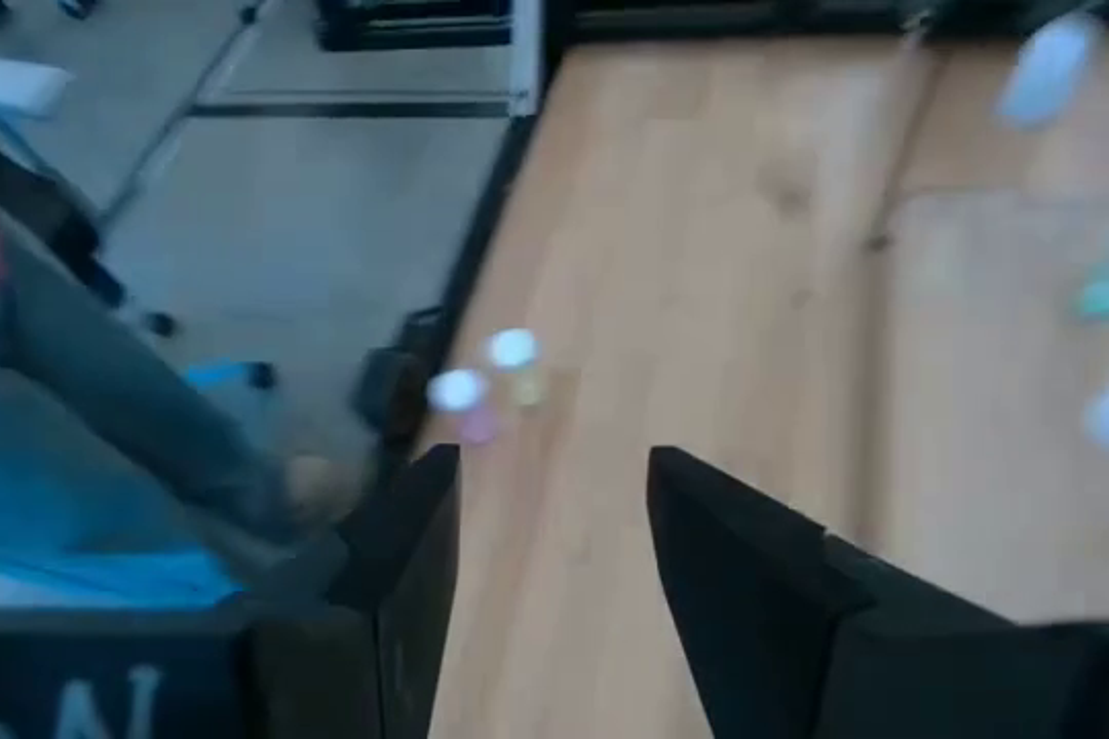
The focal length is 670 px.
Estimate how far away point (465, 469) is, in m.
0.447
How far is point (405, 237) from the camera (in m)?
1.744
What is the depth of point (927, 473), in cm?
33.3
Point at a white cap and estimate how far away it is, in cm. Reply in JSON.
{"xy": [459, 389], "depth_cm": 40.8}
